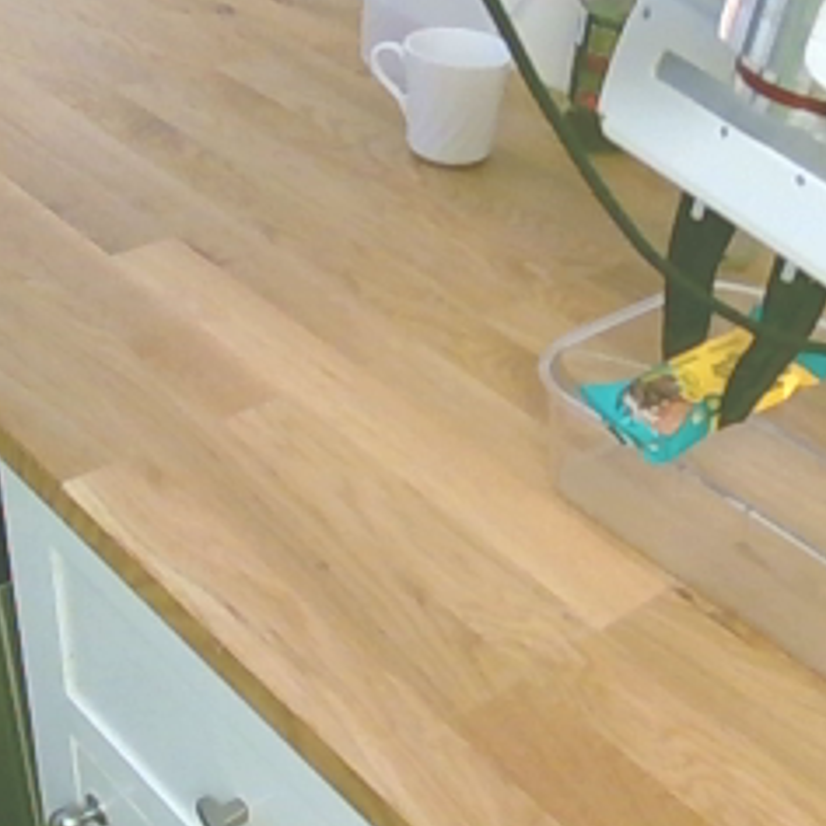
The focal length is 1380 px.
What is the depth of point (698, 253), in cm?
63.0
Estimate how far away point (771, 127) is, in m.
0.572
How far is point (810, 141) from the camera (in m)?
0.558
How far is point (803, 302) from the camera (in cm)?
59.3
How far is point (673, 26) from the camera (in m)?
0.595
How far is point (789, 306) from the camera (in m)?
0.595
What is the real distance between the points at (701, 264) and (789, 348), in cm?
5.5
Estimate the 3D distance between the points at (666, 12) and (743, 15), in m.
0.070
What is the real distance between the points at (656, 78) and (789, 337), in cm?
12.9
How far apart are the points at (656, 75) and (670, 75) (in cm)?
0.7
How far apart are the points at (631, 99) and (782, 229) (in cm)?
10.2
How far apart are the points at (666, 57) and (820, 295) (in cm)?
12.5
